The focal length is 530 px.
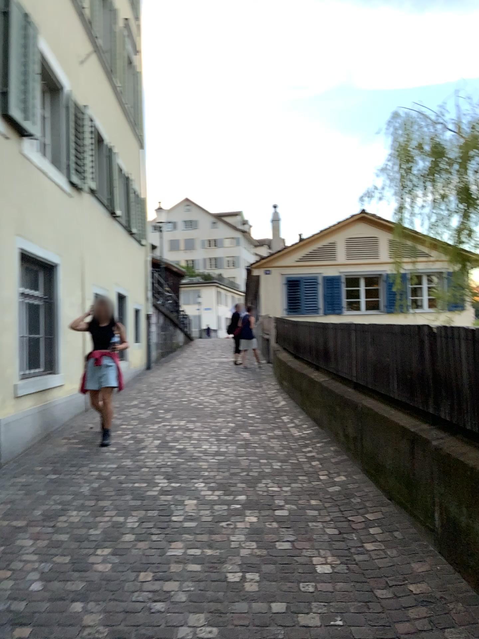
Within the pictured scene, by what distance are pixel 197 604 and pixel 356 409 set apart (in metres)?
2.51

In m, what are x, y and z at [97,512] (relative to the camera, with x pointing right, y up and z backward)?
(-1.01, -1.43, -3.83)

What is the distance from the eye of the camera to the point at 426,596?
271cm

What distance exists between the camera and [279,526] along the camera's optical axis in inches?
140

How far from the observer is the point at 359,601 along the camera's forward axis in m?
2.68

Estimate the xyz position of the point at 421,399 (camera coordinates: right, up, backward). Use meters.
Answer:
(1.21, -0.57, -3.52)

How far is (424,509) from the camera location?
3252mm

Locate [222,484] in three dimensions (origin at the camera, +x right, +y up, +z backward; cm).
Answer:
(-14, -142, -441)

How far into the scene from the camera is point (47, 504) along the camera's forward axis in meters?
3.98

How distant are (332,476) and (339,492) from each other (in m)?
0.35

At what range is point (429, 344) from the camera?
3389 mm

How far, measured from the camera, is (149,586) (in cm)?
282

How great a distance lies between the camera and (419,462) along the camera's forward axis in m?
3.33

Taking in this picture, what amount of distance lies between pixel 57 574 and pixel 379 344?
279 cm

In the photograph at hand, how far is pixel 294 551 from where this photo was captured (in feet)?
10.5
